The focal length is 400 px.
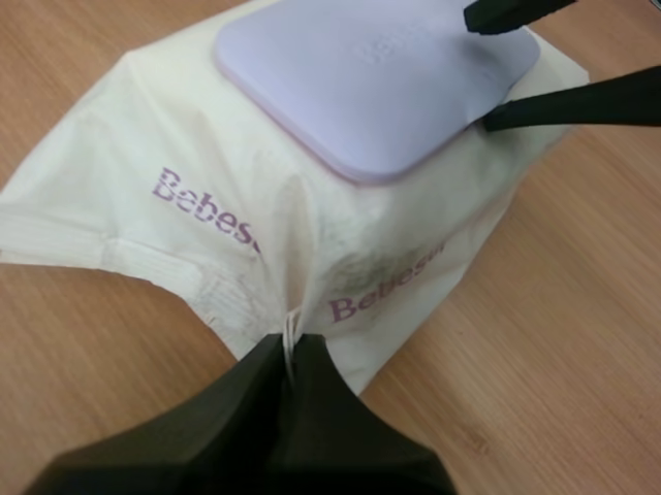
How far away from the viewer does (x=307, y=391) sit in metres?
0.084

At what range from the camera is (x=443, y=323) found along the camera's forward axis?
17.3cm

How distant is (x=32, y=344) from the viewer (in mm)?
128

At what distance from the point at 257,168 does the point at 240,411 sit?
0.203 feet

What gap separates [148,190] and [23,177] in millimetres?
45

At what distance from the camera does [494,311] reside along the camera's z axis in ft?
0.602

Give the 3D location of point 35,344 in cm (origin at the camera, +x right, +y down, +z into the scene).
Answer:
(-9.8, 3.2, 12.8)

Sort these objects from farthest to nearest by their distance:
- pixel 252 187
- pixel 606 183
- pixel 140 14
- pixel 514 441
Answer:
pixel 606 183, pixel 140 14, pixel 514 441, pixel 252 187

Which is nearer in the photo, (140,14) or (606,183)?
(140,14)

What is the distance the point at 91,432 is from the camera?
0.122 m

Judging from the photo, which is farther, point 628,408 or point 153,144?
point 628,408

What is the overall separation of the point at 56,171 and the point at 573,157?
27.8cm

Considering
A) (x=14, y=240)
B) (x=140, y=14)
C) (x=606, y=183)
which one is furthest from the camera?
(x=606, y=183)

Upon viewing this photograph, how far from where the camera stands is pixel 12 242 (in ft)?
0.436

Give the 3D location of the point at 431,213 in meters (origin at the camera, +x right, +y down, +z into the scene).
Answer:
(0.028, -0.010, 0.120)

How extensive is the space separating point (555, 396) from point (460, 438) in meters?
0.052

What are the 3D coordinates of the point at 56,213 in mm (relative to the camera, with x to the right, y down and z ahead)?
(-94, -11, 132)

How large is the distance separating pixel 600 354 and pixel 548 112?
0.135 m

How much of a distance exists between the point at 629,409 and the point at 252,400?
0.183 meters

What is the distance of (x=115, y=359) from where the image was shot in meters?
0.133

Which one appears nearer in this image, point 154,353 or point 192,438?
point 192,438

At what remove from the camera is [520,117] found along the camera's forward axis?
0.397 feet

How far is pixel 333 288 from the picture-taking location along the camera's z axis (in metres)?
0.113
